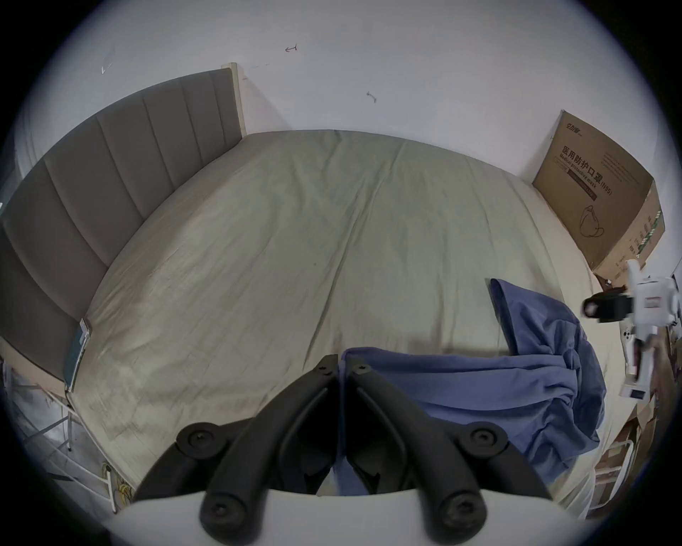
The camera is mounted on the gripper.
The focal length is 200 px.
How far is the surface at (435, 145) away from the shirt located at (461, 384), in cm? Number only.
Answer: 92.2
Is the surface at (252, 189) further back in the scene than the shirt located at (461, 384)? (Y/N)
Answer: Y.
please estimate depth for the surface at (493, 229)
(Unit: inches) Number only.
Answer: 14.5
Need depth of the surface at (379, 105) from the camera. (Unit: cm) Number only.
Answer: 62.5
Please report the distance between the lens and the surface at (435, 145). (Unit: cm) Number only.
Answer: 71.6
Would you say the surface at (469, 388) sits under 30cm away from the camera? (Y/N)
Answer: Y.
